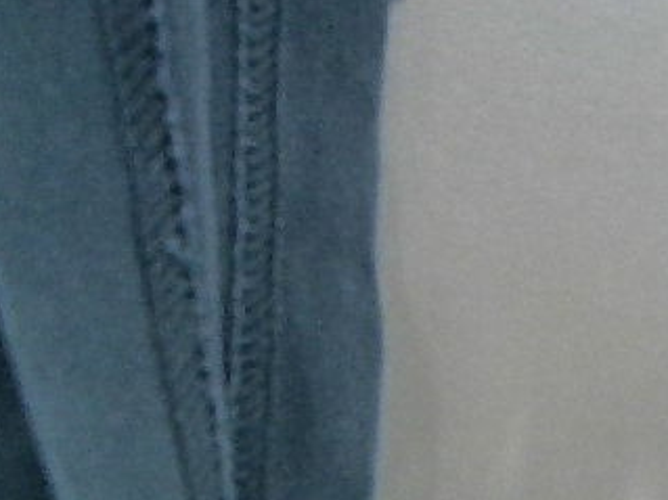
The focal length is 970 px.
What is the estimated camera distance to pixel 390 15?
13.5 centimetres

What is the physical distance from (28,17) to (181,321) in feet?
0.15

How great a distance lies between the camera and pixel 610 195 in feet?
0.46

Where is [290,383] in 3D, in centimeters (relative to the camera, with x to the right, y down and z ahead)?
(-0.6, 1.9, 13.8)

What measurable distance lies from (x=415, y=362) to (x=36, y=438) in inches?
2.09

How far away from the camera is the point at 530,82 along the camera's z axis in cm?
13.8

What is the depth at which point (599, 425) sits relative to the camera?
0.478 feet

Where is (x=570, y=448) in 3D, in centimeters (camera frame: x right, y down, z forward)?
(3.6, 3.1, 14.6)

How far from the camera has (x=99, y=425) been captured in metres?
0.14

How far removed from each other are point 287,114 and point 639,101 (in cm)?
5.2

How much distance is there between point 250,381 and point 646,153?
0.07 metres

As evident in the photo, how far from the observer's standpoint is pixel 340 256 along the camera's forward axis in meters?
0.14

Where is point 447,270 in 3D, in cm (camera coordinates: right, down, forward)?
(1.7, 0.3, 14.1)

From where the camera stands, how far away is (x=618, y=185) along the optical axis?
14.1 cm

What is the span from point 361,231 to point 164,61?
0.04m

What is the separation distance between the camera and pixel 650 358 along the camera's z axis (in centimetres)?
14.5

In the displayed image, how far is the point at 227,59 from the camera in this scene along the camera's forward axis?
0.13m

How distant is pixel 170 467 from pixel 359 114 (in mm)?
55
